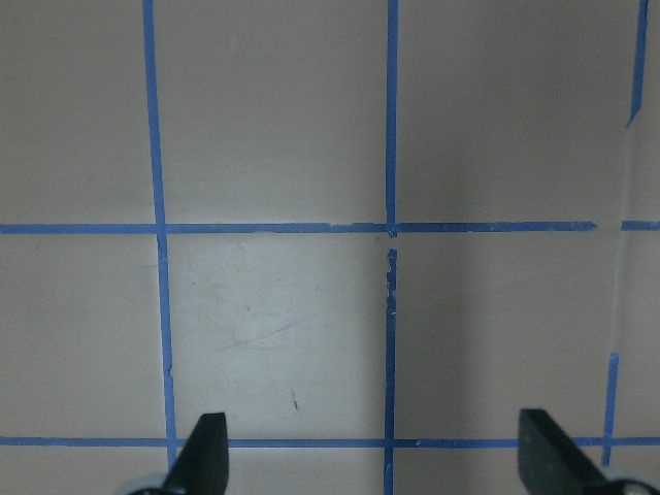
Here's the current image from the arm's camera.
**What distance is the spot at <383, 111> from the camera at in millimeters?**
476

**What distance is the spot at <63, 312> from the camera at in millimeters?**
508

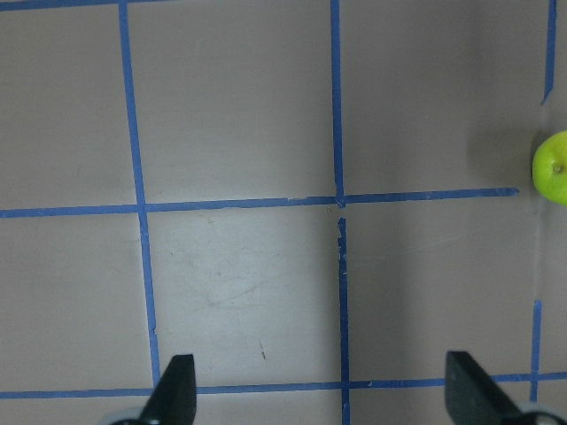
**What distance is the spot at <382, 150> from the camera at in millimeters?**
481

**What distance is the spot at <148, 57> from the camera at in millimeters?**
468

